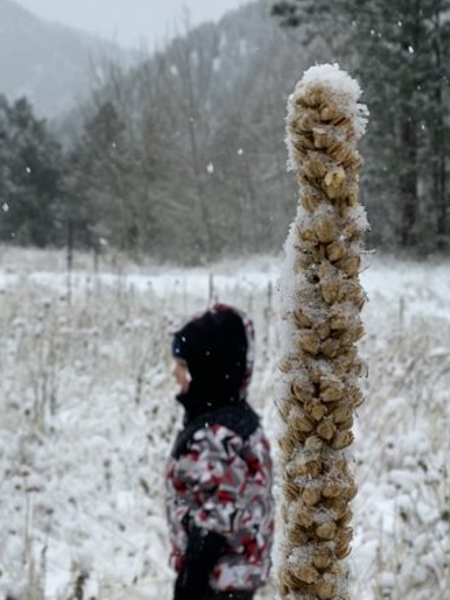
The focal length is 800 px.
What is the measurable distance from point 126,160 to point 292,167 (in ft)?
113

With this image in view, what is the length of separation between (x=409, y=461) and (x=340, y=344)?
3225mm

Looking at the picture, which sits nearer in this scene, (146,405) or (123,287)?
(146,405)

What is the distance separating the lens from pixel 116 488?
5193mm

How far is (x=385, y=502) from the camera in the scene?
443cm

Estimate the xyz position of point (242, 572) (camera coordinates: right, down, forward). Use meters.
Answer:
(0.06, 0.99, 2.94)

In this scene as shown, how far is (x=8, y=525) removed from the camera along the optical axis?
415cm

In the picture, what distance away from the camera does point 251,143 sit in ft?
100

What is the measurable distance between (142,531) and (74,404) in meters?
1.93

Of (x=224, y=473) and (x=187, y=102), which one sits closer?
(x=224, y=473)

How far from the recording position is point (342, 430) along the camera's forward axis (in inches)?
22.3

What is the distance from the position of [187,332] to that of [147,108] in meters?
31.1

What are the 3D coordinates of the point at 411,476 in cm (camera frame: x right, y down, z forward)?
(76, 73, 334)

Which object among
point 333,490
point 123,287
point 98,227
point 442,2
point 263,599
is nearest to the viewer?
point 333,490

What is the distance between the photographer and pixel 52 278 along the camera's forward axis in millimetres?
15222

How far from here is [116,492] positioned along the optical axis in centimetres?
512

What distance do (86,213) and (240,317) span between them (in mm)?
37633

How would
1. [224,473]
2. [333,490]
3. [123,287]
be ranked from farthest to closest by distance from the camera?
1. [123,287]
2. [224,473]
3. [333,490]

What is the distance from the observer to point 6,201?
3884 cm

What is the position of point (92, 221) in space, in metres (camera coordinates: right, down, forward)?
(-7.00, -4.13, 42.13)

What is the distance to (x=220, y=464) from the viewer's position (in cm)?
288

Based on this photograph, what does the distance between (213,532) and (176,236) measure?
28951 millimetres

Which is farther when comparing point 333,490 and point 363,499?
point 363,499
